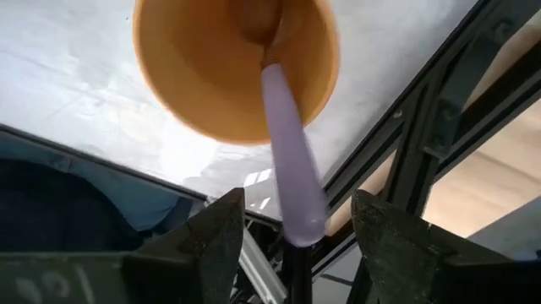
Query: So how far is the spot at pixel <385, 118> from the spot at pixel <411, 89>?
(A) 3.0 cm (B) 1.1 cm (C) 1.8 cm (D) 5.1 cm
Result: (A)
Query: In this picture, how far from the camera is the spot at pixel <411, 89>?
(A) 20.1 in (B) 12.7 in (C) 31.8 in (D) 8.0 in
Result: (D)
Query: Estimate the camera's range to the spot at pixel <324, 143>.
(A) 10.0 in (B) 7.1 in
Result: (A)
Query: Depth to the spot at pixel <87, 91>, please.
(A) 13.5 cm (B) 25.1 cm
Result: (B)
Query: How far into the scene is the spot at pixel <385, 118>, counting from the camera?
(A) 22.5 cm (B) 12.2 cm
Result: (A)
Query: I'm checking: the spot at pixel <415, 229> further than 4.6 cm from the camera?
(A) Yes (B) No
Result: (A)
